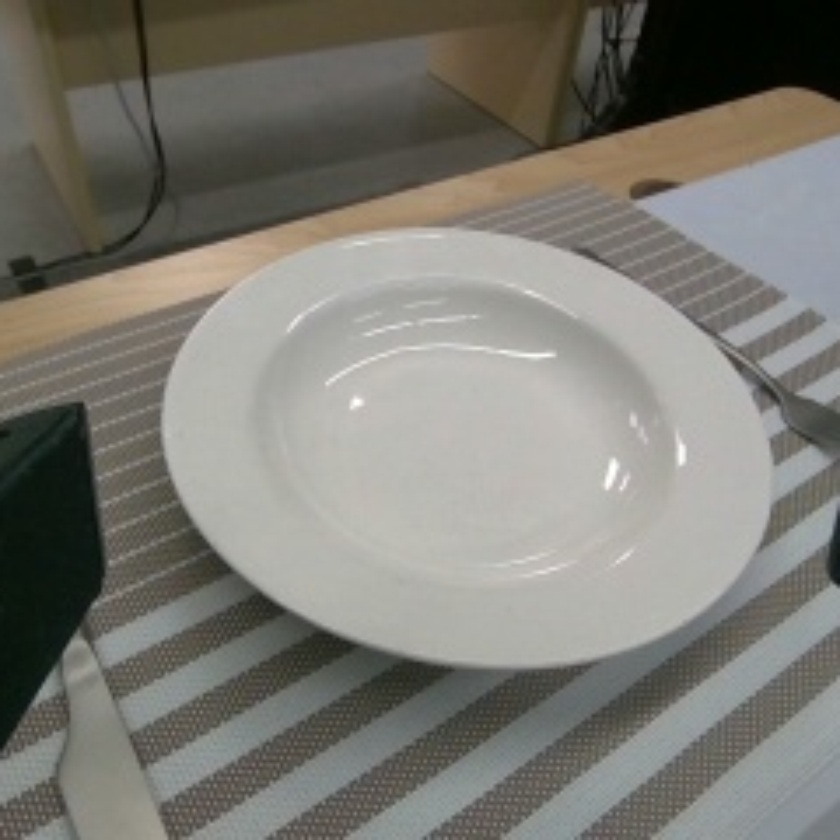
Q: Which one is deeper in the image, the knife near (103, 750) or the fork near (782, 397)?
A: The fork
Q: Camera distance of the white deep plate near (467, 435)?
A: Around 30 centimetres
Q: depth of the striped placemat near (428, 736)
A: Around 22 centimetres
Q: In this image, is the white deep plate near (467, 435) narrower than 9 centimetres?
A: No
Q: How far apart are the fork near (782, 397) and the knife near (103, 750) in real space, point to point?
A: Around 30 centimetres
